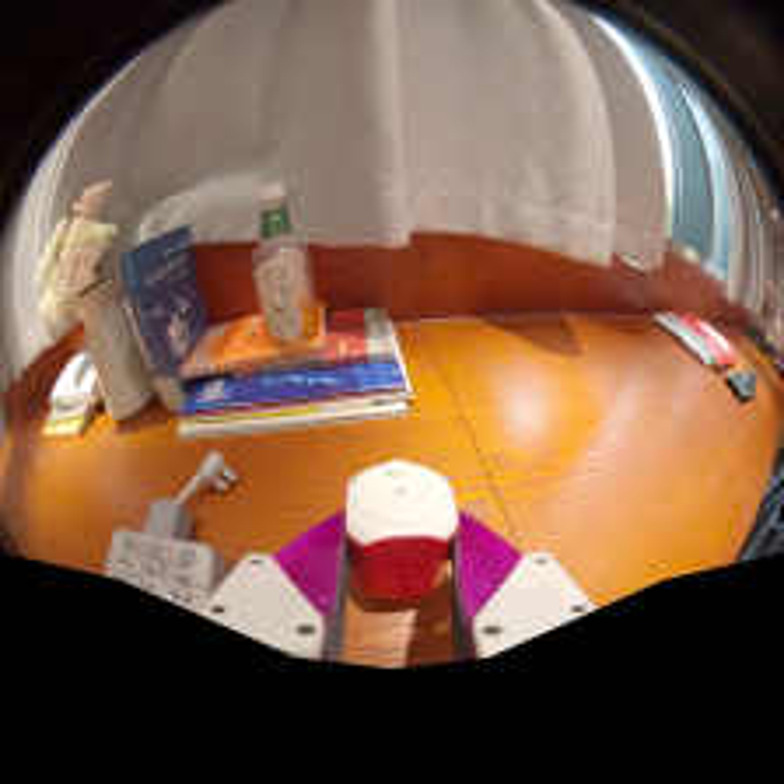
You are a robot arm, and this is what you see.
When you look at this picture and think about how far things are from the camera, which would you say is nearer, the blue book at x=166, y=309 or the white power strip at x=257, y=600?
white power strip
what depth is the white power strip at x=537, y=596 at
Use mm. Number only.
70
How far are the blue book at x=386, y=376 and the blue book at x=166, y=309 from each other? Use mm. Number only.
313
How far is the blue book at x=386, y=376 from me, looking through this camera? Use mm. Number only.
359
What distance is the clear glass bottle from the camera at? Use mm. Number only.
301
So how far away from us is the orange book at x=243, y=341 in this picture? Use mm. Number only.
395
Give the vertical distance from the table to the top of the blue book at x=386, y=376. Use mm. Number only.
28
